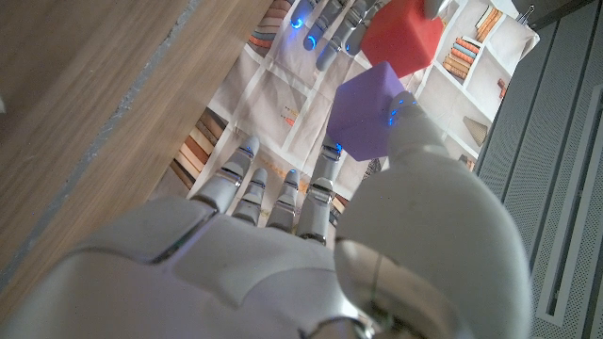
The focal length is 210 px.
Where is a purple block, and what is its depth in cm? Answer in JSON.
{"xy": [371, 107], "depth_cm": 11.9}
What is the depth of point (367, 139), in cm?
13.3
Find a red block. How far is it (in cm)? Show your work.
Location: (403, 35)
Edges: (363, 39), (440, 39)
Span in the image = 440 − 363 = 77 px
Actual span ≈ 5.5 cm
Distance = focal length × actual span / span in the image = 210 × 5.5 / 77 = 15.0 cm
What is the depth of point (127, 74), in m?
0.23
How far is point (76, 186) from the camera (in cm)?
24.6
